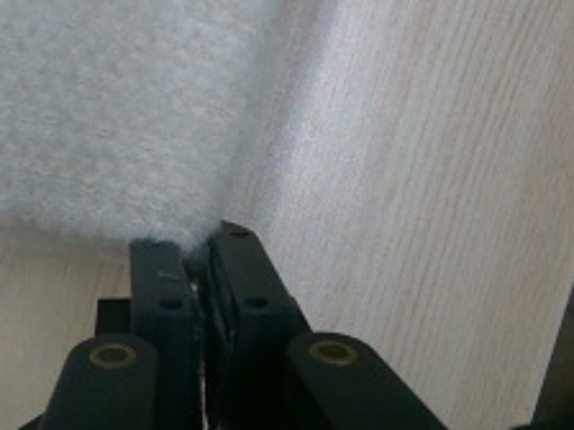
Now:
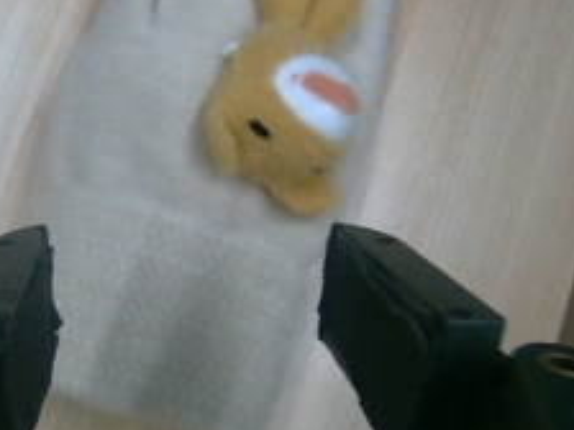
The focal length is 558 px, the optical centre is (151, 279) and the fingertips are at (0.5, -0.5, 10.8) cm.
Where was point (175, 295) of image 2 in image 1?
[62, 28]
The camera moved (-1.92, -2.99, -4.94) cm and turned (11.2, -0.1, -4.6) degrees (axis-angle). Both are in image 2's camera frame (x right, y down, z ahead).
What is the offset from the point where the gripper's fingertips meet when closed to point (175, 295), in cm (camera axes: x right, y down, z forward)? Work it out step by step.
Match in image 1: (62, 28)
Lens distortion: small
Corrected for the turn = (62, 28) rotated by (-11.2, 0.1, 4.6) degrees = (84, 144)
Parallax in y = 144 − 295 = -151 px
Pixels from centre = 144 − 279 = -135 px
Depth = (focal length × move down − pixels from centre × move ahead) ÷ parallax = (558 × (-2.99) − (-135) × (-4.94)) ÷ (-151) = (-1668.42 − 666.9) ÷ (-151) = -2335.32 ÷ (-151) = 15.5 cm
Right of the camera = (x − centre x) × depth ÷ focal length = (175 − 151) × 15.5 ÷ 558 = 0.7 cm
Down from the camera = (y − centre y) × depth ÷ focal length = (295 − 279) × 15.5 ÷ 558 = 0.4 cm
From the fingertips = (right, down, depth) − fingertips = (0.7, 0.4, 15.5) − (0.5, -0.5, 10.8) = (0.2, 0.9, 4.7) cm
Is that point where the fingertips would close? no
